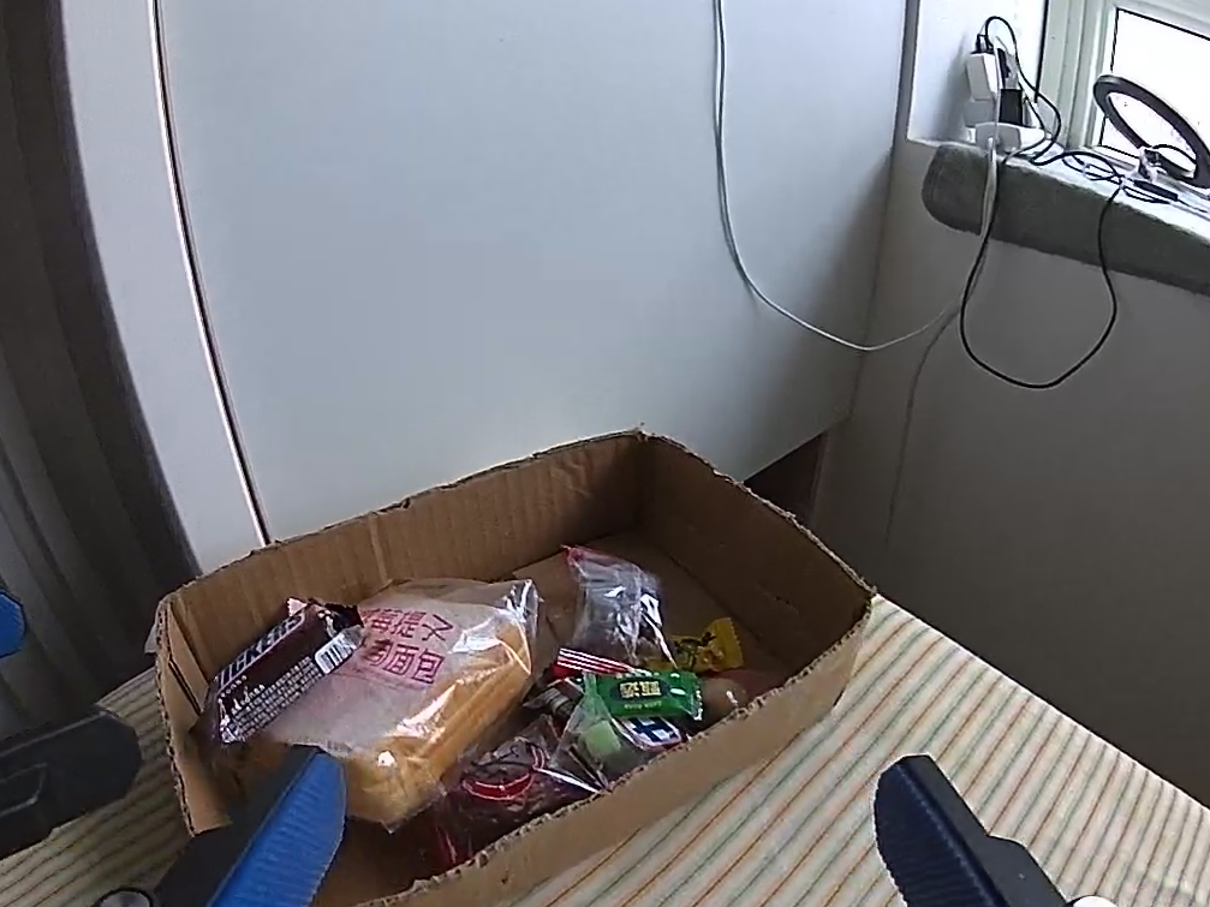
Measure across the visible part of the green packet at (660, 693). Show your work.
Actual size: about 4.0 cm
Edge pixels: (595, 692), (699, 695)
Size in pixels = sqrt((699 - 595)^2 + (695 - 692)^2) = 104 px
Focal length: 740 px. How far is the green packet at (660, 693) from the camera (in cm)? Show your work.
Depth = focal length * actual size / size in pixels = 740 * 4.0 / 104 = 28.5 cm
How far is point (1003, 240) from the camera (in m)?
0.548
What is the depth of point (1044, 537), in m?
0.631
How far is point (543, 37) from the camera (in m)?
0.313
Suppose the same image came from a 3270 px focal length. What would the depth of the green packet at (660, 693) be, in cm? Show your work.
Depth = focal length * actual size / size in pixels = 3270 * 4.0 / 104 = 125.8 cm
